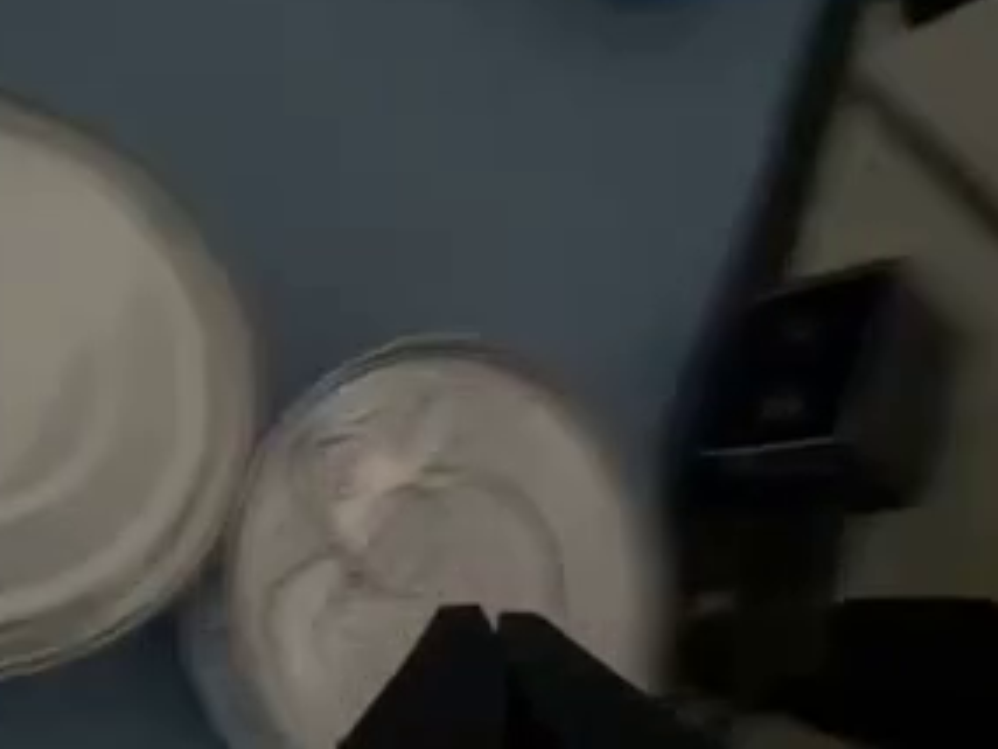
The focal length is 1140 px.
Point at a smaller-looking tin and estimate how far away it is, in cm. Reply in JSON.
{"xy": [414, 540], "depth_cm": 19.1}
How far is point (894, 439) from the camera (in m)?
0.223
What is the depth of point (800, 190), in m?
0.300
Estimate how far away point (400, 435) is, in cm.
19.4
